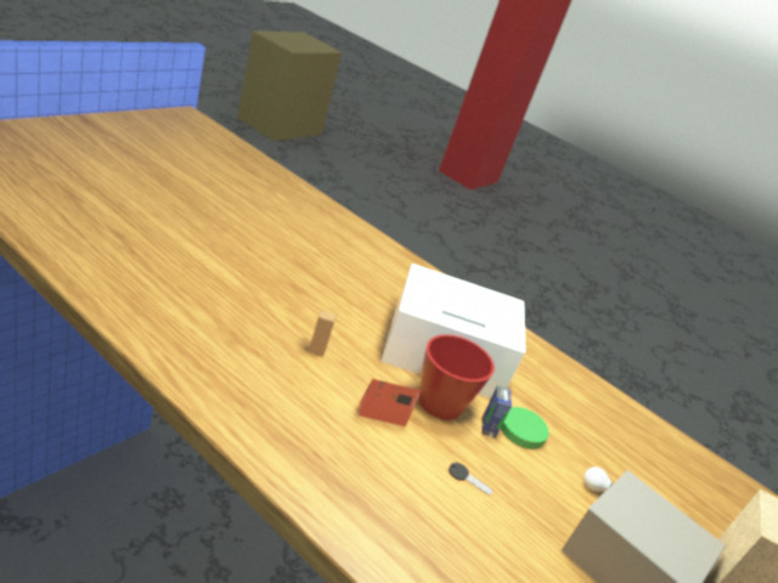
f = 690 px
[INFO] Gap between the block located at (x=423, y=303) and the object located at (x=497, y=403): 0.040 m
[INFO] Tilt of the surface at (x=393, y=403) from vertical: 0 deg
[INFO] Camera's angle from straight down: 59 deg
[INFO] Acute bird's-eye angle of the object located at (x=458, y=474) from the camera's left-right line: 42 deg
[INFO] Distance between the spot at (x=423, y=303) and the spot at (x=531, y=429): 0.191 m
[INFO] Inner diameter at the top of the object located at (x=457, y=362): 0.073 m
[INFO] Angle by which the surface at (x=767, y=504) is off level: 2 deg
